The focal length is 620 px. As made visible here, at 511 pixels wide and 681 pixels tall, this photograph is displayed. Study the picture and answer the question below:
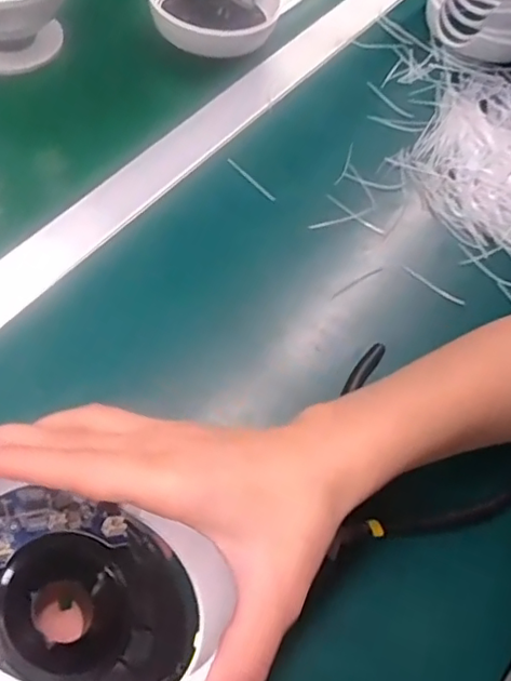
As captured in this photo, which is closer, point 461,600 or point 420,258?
point 461,600

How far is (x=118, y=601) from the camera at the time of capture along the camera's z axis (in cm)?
26.2

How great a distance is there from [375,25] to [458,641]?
528 millimetres

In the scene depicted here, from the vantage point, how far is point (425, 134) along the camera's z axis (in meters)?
0.538

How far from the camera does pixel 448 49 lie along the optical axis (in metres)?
0.595

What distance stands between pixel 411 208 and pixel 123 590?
14.02 inches

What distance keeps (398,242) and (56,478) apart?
336mm

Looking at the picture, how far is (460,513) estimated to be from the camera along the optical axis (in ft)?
1.220

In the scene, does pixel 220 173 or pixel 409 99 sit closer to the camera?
pixel 220 173

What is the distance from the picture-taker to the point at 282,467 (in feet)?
0.781

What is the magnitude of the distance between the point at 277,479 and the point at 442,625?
195 mm

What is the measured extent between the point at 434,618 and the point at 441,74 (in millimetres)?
459

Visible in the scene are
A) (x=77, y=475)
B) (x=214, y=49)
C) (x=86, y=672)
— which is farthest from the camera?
(x=214, y=49)

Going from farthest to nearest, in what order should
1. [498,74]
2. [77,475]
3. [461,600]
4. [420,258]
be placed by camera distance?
[498,74]
[420,258]
[461,600]
[77,475]

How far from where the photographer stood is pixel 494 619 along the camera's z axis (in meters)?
0.368

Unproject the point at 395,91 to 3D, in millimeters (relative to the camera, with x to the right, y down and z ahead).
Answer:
(123, -223, 560)

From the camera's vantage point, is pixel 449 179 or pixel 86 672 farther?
pixel 449 179

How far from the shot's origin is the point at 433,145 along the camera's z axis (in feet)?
1.736

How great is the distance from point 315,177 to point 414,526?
27.1 centimetres

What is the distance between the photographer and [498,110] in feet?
1.841

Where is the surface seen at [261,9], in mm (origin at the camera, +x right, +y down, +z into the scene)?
(4, -308, 568)

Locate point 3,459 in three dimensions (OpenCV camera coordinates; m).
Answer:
(-0.092, 0.043, 0.217)

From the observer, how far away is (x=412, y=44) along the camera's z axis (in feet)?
1.941
